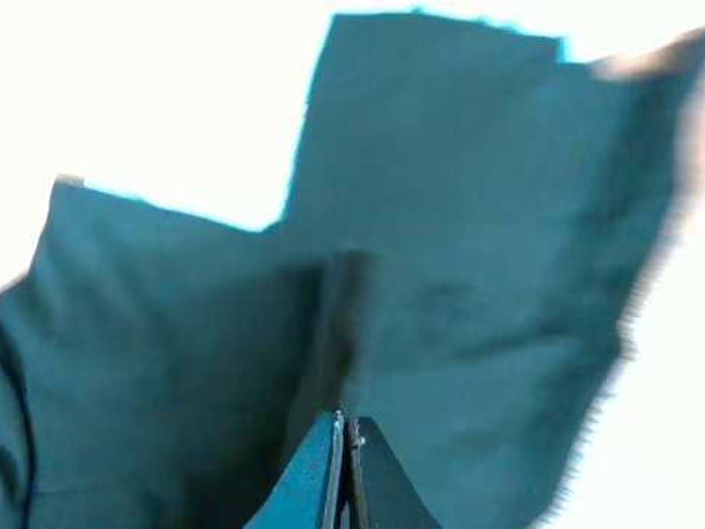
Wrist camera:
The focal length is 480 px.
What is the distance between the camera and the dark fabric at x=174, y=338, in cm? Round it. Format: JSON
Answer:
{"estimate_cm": 24}
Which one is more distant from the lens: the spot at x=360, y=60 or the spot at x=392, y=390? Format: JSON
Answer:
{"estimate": "spot at x=360, y=60"}
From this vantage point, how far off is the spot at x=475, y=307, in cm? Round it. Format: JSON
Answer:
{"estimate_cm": 25}
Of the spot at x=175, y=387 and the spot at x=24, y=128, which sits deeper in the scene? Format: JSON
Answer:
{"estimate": "spot at x=24, y=128"}
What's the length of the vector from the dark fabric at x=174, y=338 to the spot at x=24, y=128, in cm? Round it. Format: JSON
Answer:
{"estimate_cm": 16}
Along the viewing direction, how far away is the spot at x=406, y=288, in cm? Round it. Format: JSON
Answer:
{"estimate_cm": 25}
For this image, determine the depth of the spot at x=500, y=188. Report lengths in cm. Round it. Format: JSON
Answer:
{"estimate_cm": 27}
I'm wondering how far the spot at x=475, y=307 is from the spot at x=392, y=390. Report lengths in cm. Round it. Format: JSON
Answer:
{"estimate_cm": 6}
